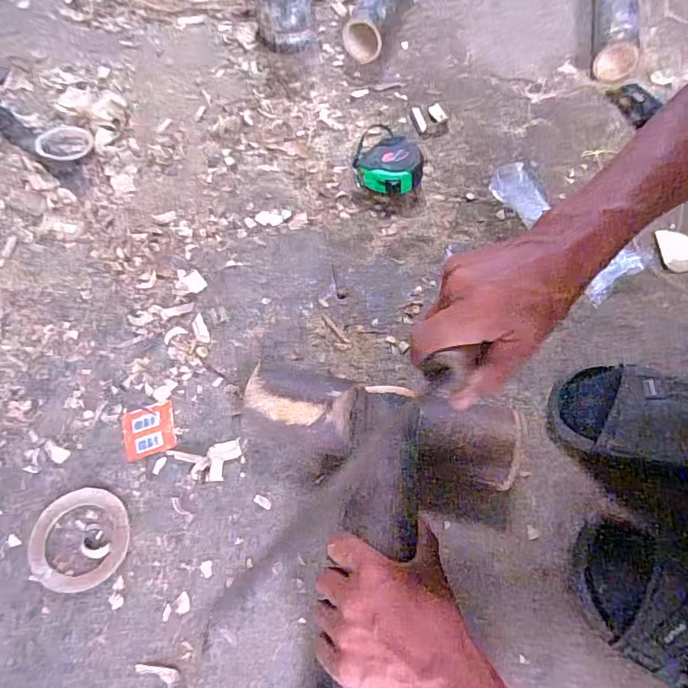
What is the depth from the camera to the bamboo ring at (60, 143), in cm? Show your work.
Opposite edges: (34, 143), (94, 143)
Physical size across the view ≈ 8.9 cm
Apparent size = 94 − 34 = 60 px
Focal length ≈ 470 px
Distance = focal length × physical size / apparent size = 470 × 8.9 / 60 = 69.7 cm
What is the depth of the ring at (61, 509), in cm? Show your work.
Opposite edges: (78, 489), (78, 593)
Physical size across the view ≈ 10.2 cm
Apparent size = 593 − 489 = 104 px
Distance = focal length × physical size / apparent size = 470 × 10.2 / 104 = 46.1 cm
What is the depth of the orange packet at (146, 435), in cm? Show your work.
Opposite edges: (122, 439), (174, 424)
Physical size across the view ≈ 6.0 cm
Apparent size = √((174 − 122)² + (439 − 424)²) = 54 px
Distance = focal length × physical size / apparent size = 470 × 6.0 / 54 = 52.2 cm
